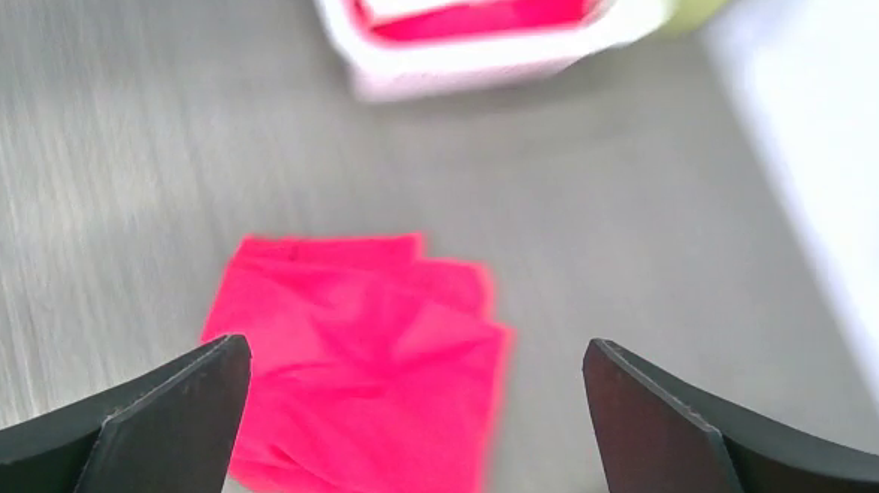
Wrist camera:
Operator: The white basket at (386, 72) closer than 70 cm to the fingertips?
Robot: yep
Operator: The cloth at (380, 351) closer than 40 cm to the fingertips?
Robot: yep
